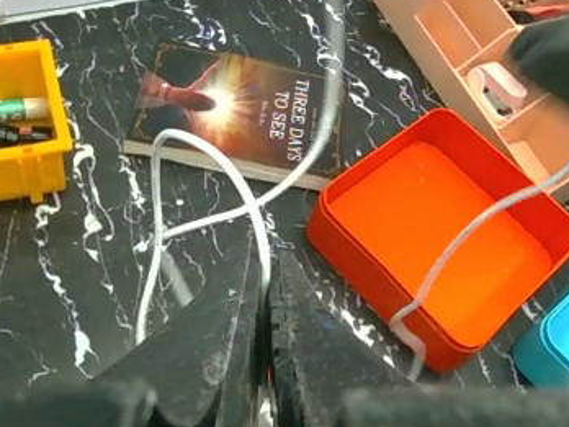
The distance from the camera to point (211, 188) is 65.9 centimeters.
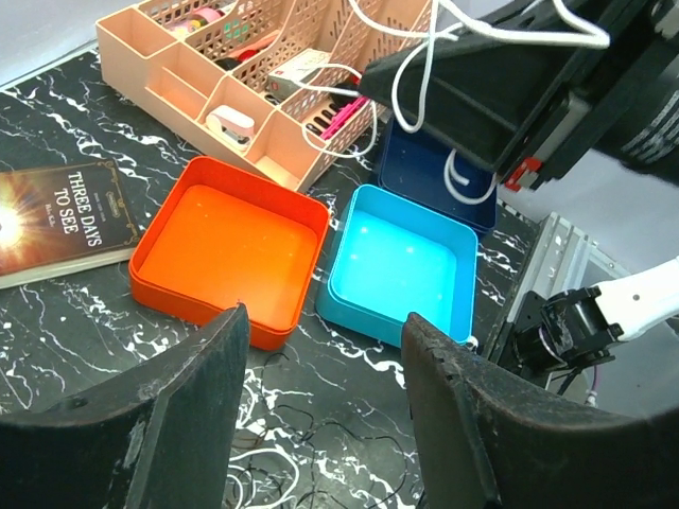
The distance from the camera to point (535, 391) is 8.2 centimeters.
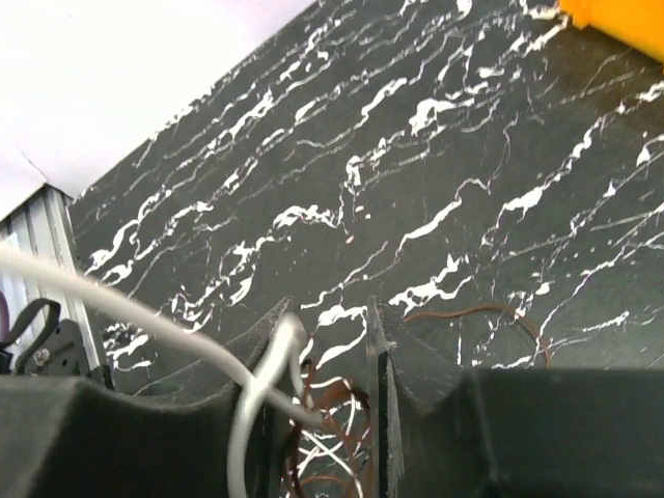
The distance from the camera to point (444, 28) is 43.0 centimeters.
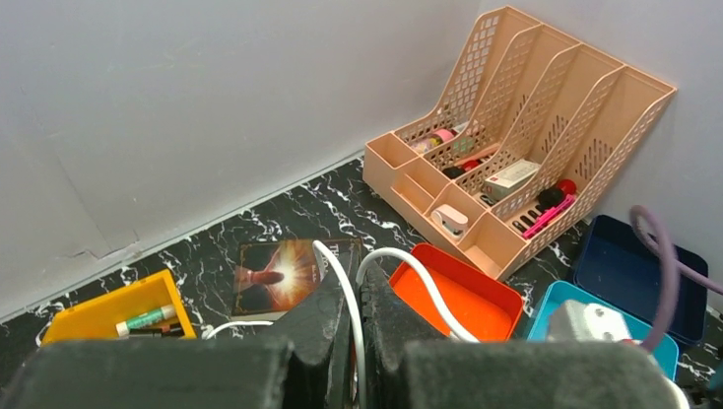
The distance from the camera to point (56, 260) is 63.0 centimeters.
